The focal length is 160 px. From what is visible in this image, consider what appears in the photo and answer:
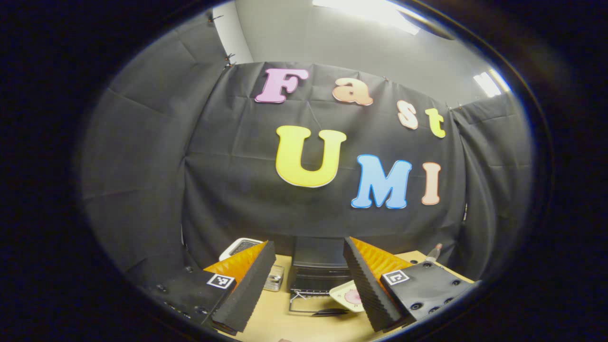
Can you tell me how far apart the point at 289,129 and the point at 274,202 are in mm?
428

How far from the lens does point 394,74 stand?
0.85 metres

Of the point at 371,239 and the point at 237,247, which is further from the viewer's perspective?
the point at 371,239

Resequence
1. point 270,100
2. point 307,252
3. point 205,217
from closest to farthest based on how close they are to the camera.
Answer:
point 307,252 < point 205,217 < point 270,100

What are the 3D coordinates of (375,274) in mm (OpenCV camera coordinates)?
(47, 75, 70)

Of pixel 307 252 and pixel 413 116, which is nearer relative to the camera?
pixel 307 252

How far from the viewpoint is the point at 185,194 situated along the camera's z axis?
64.0 centimetres

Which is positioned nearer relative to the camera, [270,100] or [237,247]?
[237,247]

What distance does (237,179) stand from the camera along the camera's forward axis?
2.330ft

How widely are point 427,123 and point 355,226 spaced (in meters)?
0.94

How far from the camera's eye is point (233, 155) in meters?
0.72

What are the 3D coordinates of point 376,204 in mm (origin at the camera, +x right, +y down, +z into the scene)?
(390, 187, 735)

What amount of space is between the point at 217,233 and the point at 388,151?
1.10 metres

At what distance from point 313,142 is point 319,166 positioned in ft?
0.48

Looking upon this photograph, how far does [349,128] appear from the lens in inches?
30.30

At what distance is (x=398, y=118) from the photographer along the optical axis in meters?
0.77

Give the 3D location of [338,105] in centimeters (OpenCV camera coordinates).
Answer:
(19.5, -44.1, 77.2)

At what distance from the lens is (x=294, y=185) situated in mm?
727

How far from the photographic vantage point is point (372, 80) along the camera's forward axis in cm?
78.5

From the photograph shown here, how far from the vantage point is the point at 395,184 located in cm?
74.5

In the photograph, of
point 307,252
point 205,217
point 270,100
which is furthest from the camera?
point 270,100

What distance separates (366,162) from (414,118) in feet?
1.79

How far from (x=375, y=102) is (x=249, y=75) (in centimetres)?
85.2
